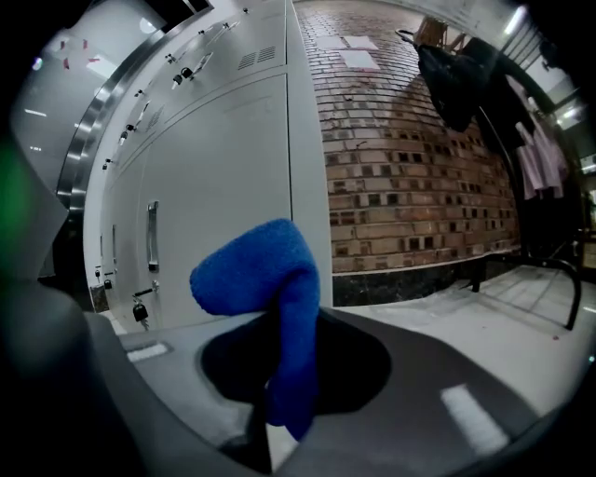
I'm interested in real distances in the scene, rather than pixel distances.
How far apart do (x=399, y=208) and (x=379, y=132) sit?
1.197 ft

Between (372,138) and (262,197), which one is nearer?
(262,197)

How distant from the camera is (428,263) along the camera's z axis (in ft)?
1.545

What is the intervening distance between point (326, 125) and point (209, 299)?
2.487 feet

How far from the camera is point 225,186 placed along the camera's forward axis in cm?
13.2

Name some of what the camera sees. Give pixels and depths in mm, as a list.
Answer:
- brick wall (419, 169): 477 mm
- cloth (264, 275): 88 mm

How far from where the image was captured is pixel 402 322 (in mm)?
319

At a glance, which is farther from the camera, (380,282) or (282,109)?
(380,282)

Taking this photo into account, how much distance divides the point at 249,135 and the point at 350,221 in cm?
48.1

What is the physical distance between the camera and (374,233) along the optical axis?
0.516m

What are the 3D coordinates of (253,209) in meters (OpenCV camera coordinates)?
(-0.042, -0.026, 0.126)

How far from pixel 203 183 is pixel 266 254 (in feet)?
0.410

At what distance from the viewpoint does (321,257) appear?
11.4cm

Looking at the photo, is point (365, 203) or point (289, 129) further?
point (365, 203)

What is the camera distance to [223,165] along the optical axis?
0.134 meters

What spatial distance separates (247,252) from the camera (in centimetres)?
9.2

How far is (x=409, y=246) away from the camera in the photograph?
0.489 meters

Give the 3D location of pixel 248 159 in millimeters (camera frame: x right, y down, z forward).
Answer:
(-52, -79, 128)
